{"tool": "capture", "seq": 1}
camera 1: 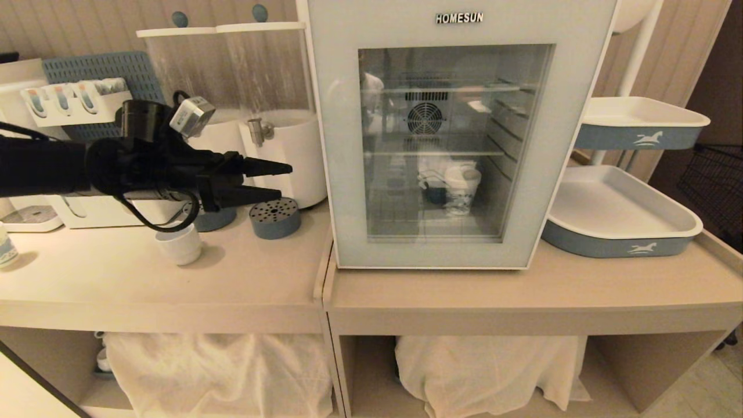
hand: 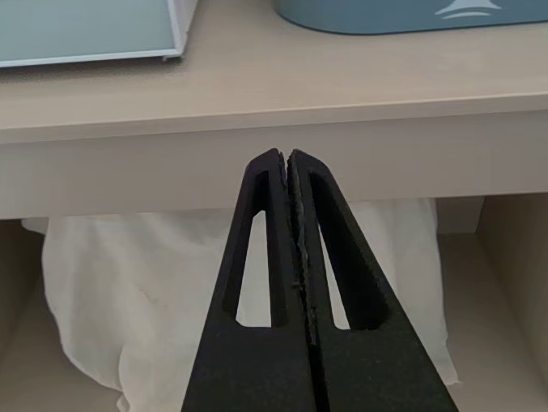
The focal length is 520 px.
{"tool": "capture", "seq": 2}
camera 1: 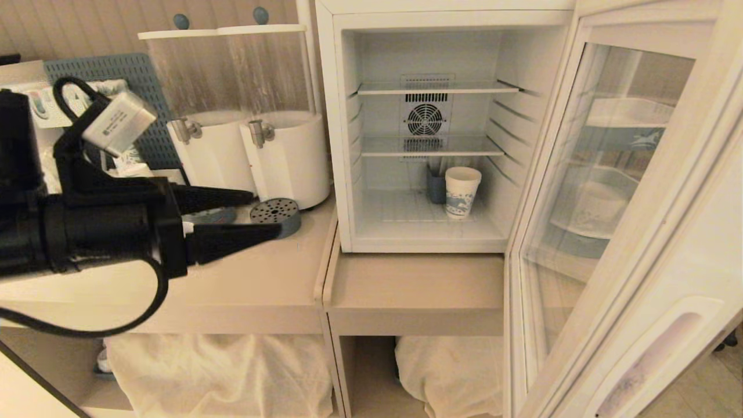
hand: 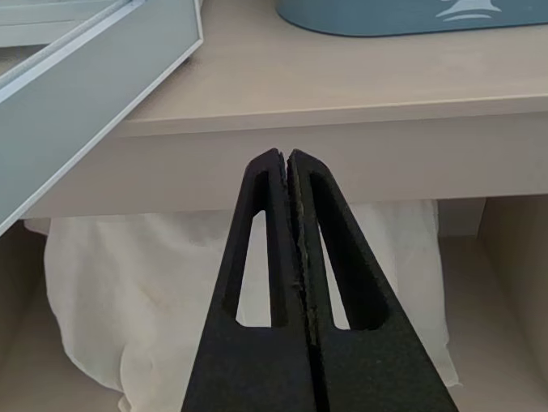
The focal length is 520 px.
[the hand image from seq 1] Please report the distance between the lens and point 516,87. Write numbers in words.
sixteen inches
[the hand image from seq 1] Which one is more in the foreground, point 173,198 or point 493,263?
point 173,198
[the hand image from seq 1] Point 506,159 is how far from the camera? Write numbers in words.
seventeen inches
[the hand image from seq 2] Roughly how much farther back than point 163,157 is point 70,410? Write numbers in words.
thirteen inches
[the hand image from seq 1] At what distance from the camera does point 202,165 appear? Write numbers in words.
seventeen inches
